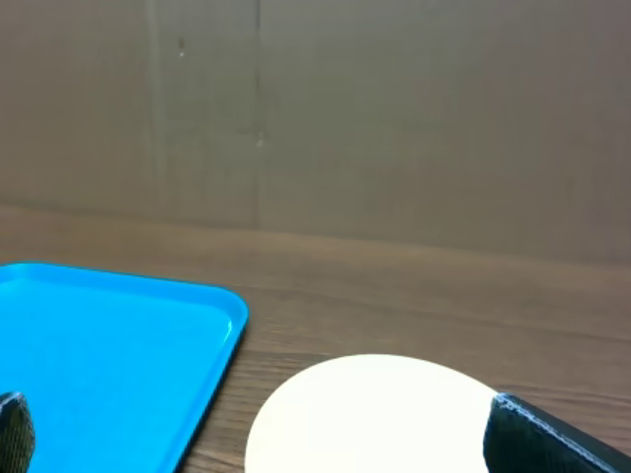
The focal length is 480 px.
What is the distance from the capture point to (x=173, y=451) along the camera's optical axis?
0.291m

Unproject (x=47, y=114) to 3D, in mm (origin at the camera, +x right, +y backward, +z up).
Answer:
(-381, -634, 173)

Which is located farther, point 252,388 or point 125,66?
point 125,66

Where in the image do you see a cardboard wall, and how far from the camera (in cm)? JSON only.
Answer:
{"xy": [261, 100], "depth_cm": 58.8}

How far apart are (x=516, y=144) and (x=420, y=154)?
10.3cm

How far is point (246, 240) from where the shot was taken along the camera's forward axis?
2.011ft

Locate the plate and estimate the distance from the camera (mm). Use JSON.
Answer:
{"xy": [371, 428], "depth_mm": 330}

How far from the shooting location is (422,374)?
350 millimetres

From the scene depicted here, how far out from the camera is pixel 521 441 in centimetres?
8.7

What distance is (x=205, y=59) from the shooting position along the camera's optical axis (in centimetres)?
57.7

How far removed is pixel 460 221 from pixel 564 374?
0.805ft

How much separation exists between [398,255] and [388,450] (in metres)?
0.309

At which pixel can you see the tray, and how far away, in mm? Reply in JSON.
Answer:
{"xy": [13, 369], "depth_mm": 356}

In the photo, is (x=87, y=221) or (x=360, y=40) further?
(x=87, y=221)

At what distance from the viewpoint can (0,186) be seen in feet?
2.272

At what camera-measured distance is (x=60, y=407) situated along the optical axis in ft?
1.064

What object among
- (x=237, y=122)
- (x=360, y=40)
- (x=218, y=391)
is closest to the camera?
(x=218, y=391)

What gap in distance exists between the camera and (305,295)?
49.8 cm

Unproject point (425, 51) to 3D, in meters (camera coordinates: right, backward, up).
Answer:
(0.119, -0.546, 0.204)

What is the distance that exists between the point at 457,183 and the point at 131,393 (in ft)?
1.434
